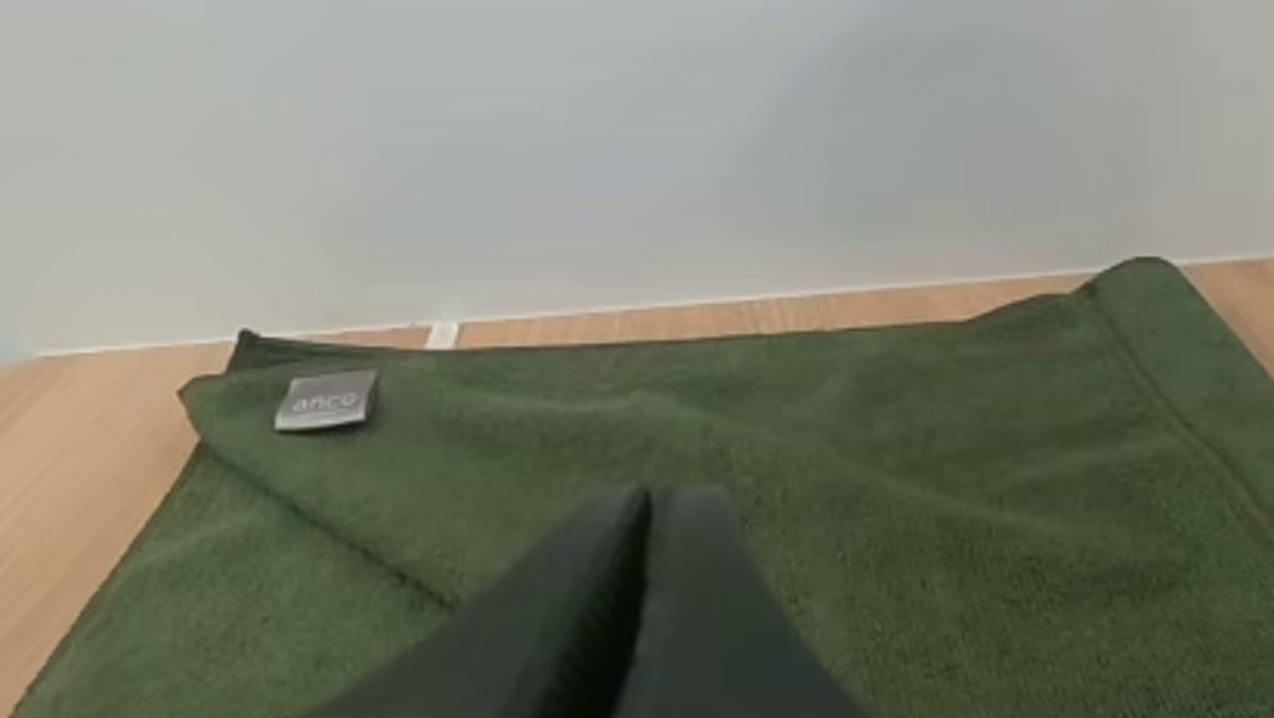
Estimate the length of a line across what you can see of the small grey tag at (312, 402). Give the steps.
Actual span: about 3.4 cm
Edge pixels: (280, 406), (372, 396)
Span in the image = sqrt((372 - 280)^2 + (406 - 396)^2) = 93 px
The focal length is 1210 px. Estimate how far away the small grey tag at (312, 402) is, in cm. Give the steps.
Depth = focal length * actual span / span in the image = 1210 * 3.4 / 93 = 44.2 cm
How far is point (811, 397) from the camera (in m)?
0.428
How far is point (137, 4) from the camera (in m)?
0.441
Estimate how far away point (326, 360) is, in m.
0.464
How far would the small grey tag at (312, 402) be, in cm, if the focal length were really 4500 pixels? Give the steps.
Depth = focal length * actual span / span in the image = 4500 * 3.4 / 93 = 164.5 cm
